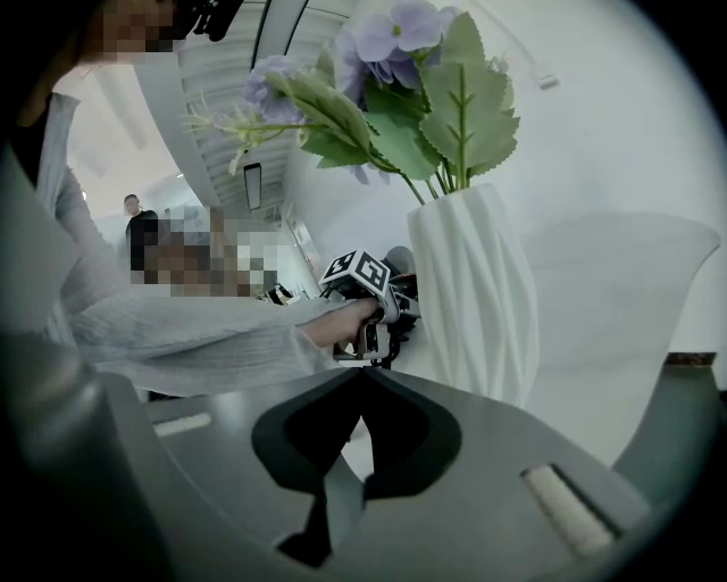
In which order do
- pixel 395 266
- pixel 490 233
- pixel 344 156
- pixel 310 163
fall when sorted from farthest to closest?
pixel 310 163 → pixel 395 266 → pixel 344 156 → pixel 490 233

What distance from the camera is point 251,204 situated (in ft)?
7.45

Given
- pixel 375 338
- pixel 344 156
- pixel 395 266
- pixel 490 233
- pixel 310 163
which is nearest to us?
pixel 490 233

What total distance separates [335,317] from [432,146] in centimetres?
20.5

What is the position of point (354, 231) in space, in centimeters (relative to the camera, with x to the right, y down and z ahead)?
(-8.8, -56.1, 170.0)

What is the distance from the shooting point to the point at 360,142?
0.07 m

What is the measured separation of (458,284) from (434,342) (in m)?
0.04

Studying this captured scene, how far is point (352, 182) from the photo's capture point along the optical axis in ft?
4.49

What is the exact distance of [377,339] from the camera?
0.24 metres

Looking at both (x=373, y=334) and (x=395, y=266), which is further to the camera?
(x=395, y=266)

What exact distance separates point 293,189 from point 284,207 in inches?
34.41

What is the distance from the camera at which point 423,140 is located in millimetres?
71

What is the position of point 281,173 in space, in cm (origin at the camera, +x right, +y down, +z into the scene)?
(-135.2, -185.5, 236.2)

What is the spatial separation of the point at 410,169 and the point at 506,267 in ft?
0.22

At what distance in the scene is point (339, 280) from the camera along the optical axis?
241 mm

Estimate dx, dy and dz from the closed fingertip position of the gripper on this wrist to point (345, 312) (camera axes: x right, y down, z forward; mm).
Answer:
(-18, -18, 128)

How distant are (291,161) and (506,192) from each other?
2.58 metres

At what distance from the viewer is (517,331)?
0.217 feet

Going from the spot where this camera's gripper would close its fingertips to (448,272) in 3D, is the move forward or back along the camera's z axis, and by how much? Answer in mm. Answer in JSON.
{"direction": "back", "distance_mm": 34}

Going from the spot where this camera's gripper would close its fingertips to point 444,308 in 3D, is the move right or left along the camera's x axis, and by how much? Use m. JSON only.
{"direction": "right", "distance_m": 0.047}

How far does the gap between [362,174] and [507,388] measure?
59.58 inches

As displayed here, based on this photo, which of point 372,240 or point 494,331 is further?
point 372,240

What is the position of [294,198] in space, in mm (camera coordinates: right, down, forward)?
(-1109, -1419, 2484)

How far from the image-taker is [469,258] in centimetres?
6.5

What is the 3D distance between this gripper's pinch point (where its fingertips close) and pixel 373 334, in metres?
0.14

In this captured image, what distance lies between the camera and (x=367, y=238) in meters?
1.60
